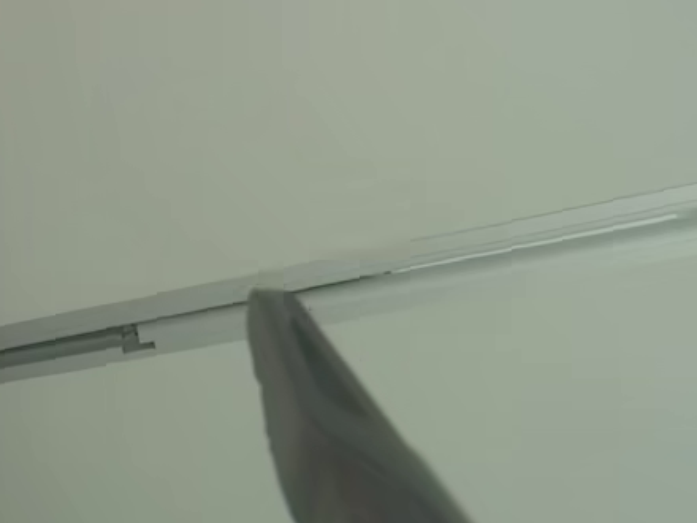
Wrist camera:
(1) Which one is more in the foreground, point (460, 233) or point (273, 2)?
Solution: point (273, 2)
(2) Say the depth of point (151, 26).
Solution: about 25.7 inches
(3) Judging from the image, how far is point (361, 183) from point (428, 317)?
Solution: about 6.8 inches
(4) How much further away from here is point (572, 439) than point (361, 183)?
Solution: about 8.0 inches
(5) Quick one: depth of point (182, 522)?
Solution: about 34.9 inches
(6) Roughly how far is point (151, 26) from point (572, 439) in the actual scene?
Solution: about 26.0 inches
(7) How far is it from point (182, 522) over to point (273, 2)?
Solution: about 22.7 inches
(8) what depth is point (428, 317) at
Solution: about 34.2 inches
